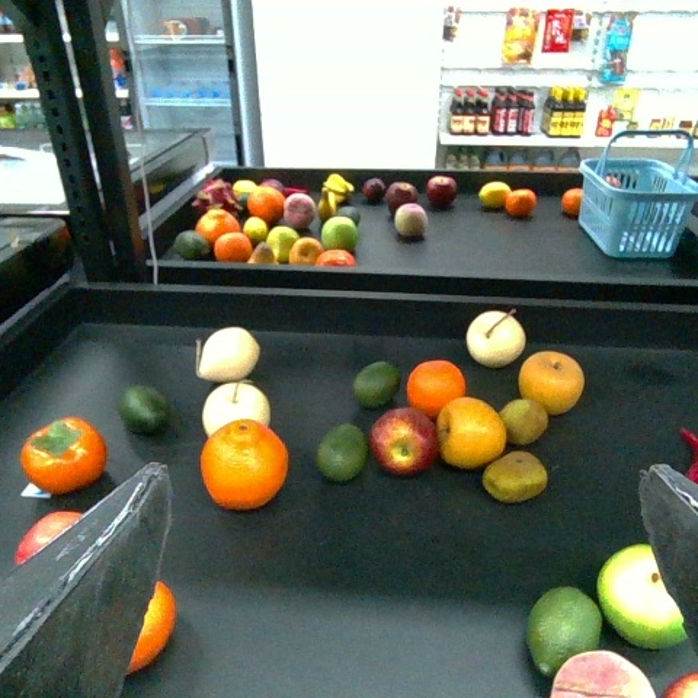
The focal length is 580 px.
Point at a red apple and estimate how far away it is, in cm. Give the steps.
Position in the image: (403, 435)
Opposite edges: (370, 441), (438, 441)
Size in pixels = 438 - 370 = 68 px
True size: about 8.2 cm
Depth = focal length * true size / size in pixels = 580 * 8.2 / 68 = 69.9 cm
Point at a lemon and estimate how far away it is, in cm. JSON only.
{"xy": [255, 229], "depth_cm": 153.4}
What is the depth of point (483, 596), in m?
0.563
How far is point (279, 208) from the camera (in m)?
1.752
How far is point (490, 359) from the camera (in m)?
0.941
